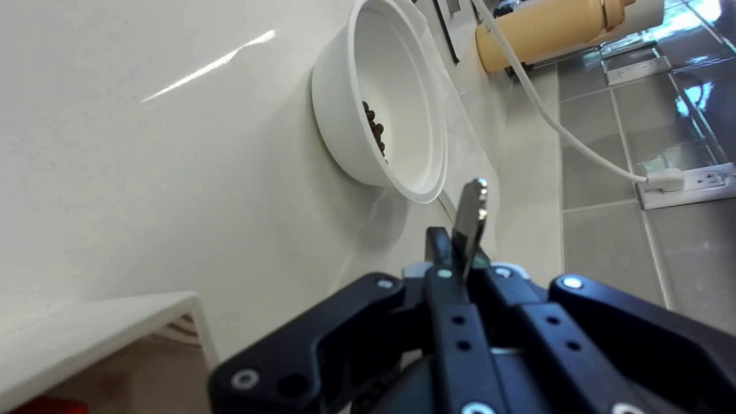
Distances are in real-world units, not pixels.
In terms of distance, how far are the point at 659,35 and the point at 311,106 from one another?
3.076 ft

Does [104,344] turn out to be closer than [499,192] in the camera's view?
Yes

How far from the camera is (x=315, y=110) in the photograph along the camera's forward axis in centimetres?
28.4

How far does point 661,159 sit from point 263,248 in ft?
2.09

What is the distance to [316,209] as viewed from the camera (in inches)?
11.10

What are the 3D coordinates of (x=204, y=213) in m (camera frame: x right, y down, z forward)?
(-0.081, 0.002, 0.205)

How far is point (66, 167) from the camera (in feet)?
0.51

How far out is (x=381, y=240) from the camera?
352 millimetres

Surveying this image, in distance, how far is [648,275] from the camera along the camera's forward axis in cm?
49.2

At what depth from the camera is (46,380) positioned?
90 millimetres

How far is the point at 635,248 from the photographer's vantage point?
525 mm

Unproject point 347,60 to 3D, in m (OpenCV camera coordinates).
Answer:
(-0.014, -0.085, 0.242)

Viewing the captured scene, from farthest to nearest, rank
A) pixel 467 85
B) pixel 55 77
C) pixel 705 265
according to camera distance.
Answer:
pixel 467 85 → pixel 705 265 → pixel 55 77

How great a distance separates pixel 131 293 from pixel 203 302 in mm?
35

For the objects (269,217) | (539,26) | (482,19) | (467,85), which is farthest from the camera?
(482,19)

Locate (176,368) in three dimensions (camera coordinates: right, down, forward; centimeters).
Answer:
(-6.0, 4.9, 13.0)

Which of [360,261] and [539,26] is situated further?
[539,26]

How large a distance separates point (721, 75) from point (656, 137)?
186 mm

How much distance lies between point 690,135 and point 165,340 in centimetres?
76.6

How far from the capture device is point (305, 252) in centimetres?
26.5

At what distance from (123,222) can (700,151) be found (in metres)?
0.72

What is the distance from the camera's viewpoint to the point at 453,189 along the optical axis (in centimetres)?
51.6

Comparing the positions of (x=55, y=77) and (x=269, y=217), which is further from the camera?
(x=269, y=217)
